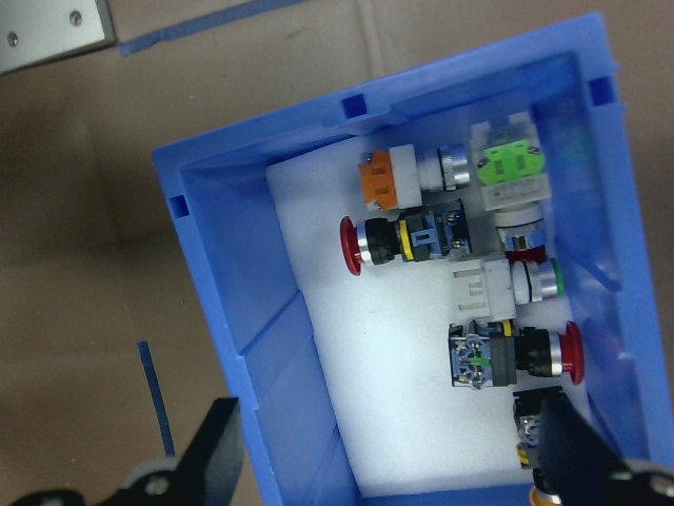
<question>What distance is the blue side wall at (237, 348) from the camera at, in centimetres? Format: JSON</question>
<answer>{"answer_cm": 24.7}</answer>
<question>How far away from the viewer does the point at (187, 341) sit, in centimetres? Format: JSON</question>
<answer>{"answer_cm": 39.9}</answer>
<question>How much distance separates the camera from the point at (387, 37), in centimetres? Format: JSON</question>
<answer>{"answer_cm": 31.8}</answer>
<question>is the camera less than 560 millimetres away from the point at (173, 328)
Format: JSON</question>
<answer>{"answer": true}</answer>
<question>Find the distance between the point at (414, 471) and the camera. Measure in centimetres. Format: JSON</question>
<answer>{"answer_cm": 35.5}</answer>
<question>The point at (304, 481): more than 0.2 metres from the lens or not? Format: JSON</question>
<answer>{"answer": true}</answer>
